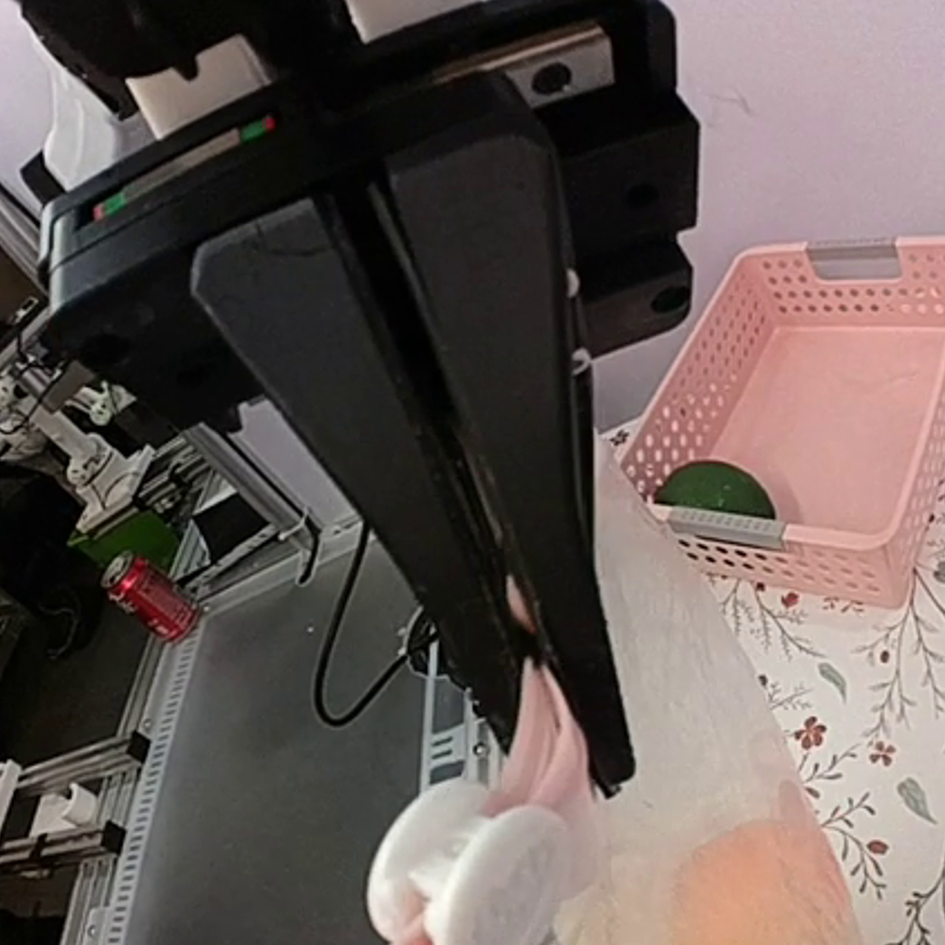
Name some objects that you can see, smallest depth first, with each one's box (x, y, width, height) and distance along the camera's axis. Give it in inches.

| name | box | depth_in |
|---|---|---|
| dark green round object | [656, 461, 121, 59] | 19.3 |
| red soda can | [103, 553, 99, 90] | 32.1 |

